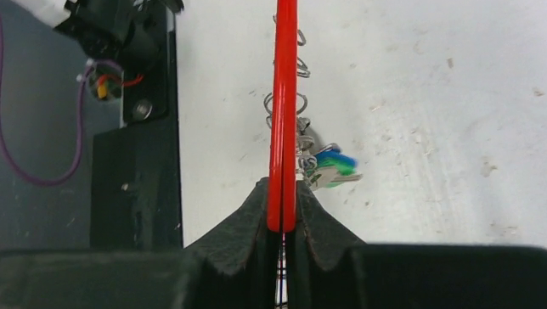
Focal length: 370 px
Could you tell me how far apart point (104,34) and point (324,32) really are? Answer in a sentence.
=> The Euclidean distance from point (104,34) to point (324,32) measures 26.5 cm.
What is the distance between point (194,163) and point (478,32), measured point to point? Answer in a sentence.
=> Point (194,163) and point (478,32) are 37.3 cm apart.
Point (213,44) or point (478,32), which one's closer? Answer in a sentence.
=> Out of point (478,32) and point (213,44), closest to the camera is point (478,32).
